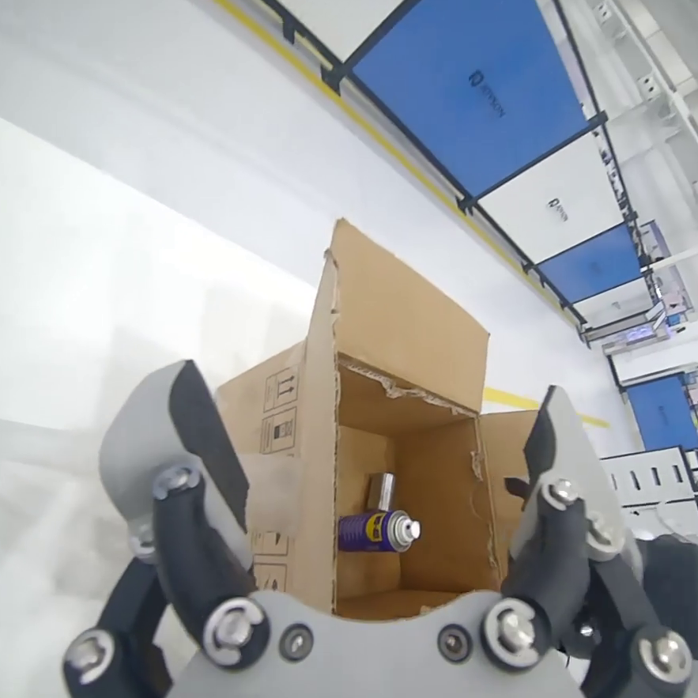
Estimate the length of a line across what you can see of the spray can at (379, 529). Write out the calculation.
True span ≈ 4.6 cm
Opposite edges: (379, 511), (379, 552)
Span in pixels = 552 - 511 = 41 px
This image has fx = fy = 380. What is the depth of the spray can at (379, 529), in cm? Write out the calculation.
Depth = focal length · true span / span in pixels = 380 · 4.6 / 41 = 42.6 cm
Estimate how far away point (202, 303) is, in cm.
43.2
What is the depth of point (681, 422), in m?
5.91
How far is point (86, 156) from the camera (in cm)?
97.7
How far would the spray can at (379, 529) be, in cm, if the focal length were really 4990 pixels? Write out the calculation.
Depth = focal length · true span / span in pixels = 4990 · 4.6 / 41 = 559.9 cm
